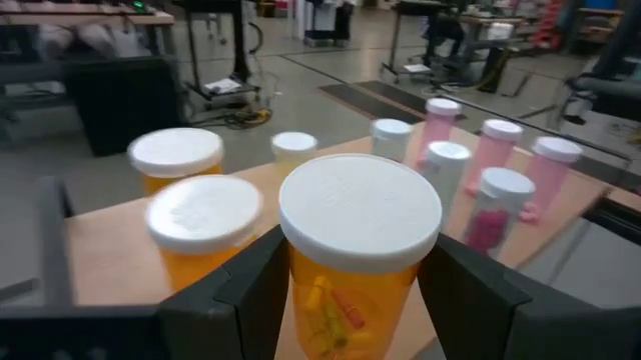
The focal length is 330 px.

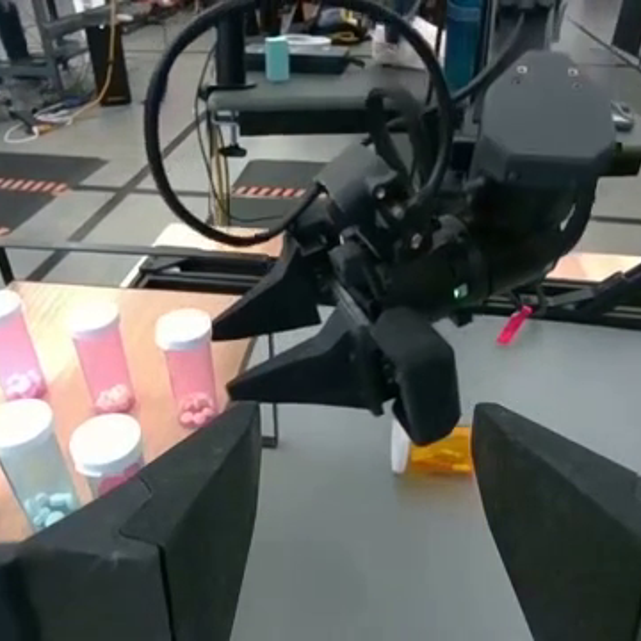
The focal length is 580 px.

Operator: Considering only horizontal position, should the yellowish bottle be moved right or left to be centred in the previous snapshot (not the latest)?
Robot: right
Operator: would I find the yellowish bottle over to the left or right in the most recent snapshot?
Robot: right
